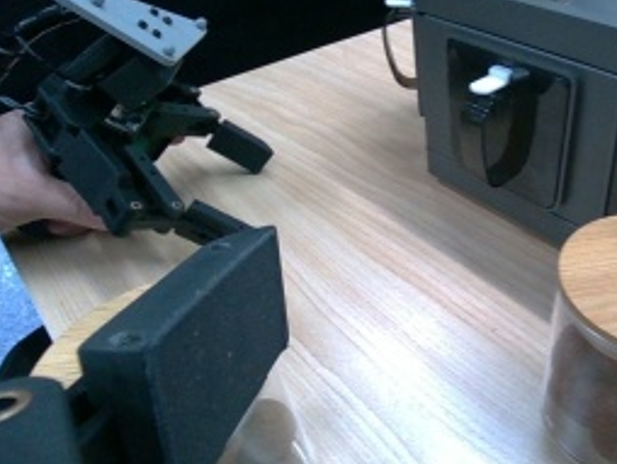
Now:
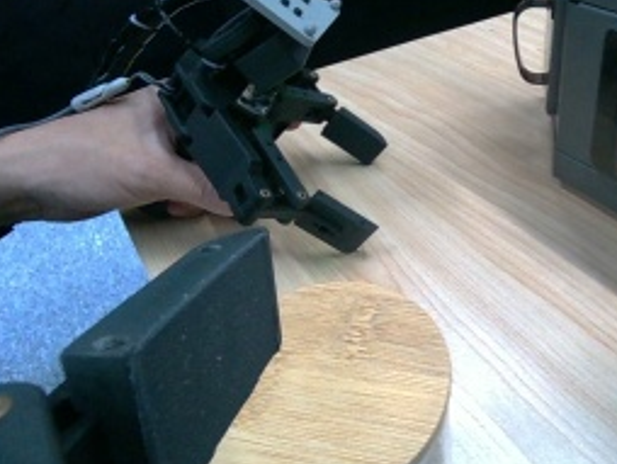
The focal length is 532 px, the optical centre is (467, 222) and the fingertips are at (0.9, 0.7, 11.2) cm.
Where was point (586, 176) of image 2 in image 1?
[452, 170]
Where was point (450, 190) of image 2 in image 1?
[334, 192]
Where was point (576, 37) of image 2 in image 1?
[426, 45]
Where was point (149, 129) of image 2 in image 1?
[18, 152]
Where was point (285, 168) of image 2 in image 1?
[159, 181]
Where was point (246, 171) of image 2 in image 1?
[115, 185]
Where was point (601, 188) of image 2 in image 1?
[464, 180]
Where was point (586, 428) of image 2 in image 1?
[440, 394]
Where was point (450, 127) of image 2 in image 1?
[339, 133]
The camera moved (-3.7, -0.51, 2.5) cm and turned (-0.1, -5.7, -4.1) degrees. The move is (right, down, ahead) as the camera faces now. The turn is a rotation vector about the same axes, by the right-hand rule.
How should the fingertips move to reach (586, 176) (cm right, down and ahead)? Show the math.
Match in image 1: (452, 170)
Lens distortion: small
Without the rotation = (452, 170) rotated by (0.1, 5.7, 4.1) degrees = (509, 170)
Shift in x = 509 − 586 = -77 px
Pixels from centre = 509 − 467 = 42 px
Depth = (focal length × move right − pixels from centre × move ahead) ÷ shift = (532 × (-3.7) − 42 × 2.5) ÷ (-77) = (-1968.4 − 105) ÷ (-77) = -2073.4 ÷ (-77) = 26.9 cm
Right of the camera = (x − centre x) × depth ÷ focal length = (586 − 467) × 26.9 ÷ 532 = 6.0 cm
Down from the camera = (y − centre y) × depth ÷ focal length = (176 − 222) × 26.9 ÷ 532 = -2.3 cm
From the fingertips = (right, down, depth) − fingertips = (6.0, -2.3, 26.9) − (0.9, 0.7, 11.2) = (5.1, -3.0, 15.7) cm
Between the fingers? no
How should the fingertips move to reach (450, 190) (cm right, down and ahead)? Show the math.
Match in image 1: (334, 192)
Lens distortion: small
Without the rotation = (334, 192) rotated by (0.1, 5.7, 4.1) degrees = (391, 184)
Shift in x = 391 − 450 = -59 px
Pixels from centre = 391 − 467 = -76 px
Depth = (focal length × move right − pixels from centre × move ahead) ÷ shift = (532 × (-3.7) − (-76) × 2.5) ÷ (-59) = (-1968.4 − (-190)) ÷ (-59) = -1778.4 ÷ (-59) = 30.1 cm
Right of the camera = (x − centre x) × depth ÷ focal length = (450 − 467) × 30.1 ÷ 532 = -1.0 cm
Down from the camera = (y − centre y) × depth ÷ focal length = (190 − 222) × 30.1 ÷ 532 = -1.8 cm
From the fingertips = (right, down, depth) − fingertips = (-1.0, -1.8, 30.1) − (0.9, 0.7, 11.2) = (-1.9, -2.5, 18.9) cm
Between the fingers? no
